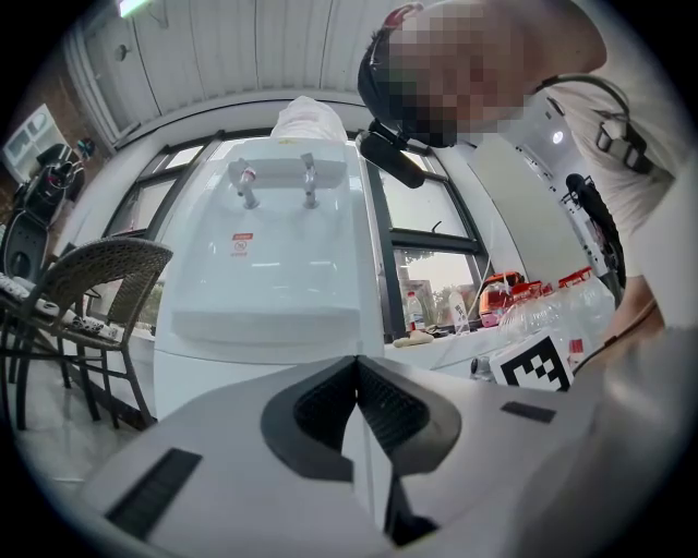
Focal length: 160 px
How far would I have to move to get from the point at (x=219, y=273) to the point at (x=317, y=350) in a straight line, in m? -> 0.174
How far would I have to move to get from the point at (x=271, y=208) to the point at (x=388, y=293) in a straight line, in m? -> 0.703
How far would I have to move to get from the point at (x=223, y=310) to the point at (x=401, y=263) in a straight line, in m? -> 1.040
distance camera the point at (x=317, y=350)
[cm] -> 16.0
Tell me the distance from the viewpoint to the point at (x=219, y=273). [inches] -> 7.7
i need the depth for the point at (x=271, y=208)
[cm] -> 25.4
